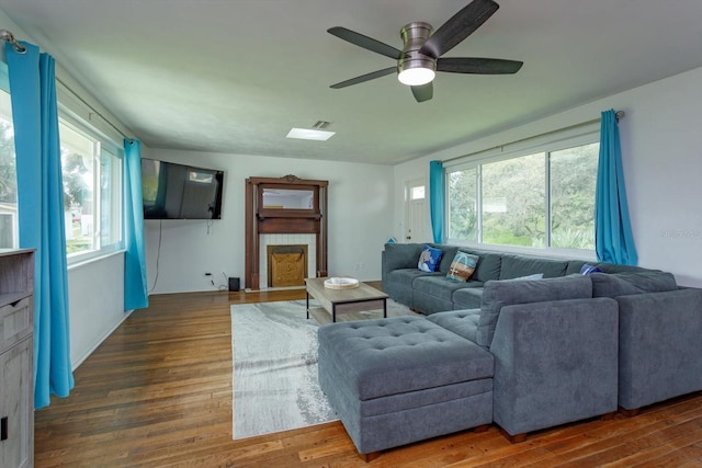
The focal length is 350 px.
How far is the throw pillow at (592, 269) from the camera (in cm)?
307.0
